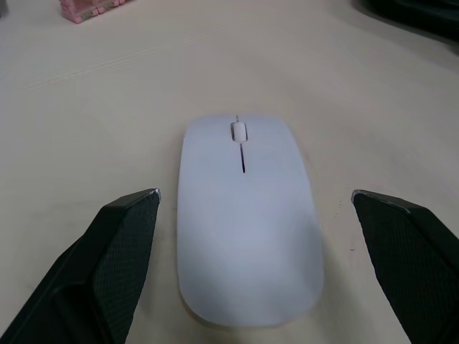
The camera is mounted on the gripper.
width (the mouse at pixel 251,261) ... 6.0 cm
